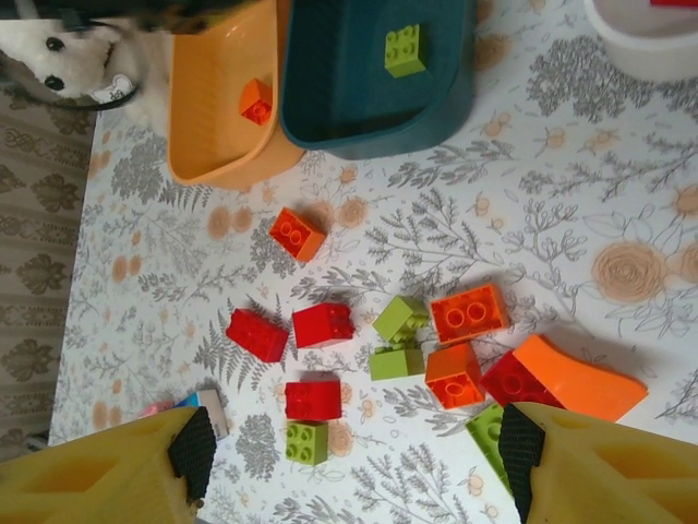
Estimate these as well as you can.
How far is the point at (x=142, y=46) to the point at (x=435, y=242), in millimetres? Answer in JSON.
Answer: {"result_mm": 426}
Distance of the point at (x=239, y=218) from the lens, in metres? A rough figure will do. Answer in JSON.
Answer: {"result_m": 0.48}
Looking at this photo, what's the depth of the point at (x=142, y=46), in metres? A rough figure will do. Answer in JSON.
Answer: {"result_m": 0.50}
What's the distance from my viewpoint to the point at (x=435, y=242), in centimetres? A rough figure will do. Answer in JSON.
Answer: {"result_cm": 34}
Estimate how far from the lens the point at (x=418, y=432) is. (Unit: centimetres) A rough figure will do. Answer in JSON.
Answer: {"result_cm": 33}
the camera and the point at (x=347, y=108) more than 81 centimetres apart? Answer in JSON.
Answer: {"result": false}
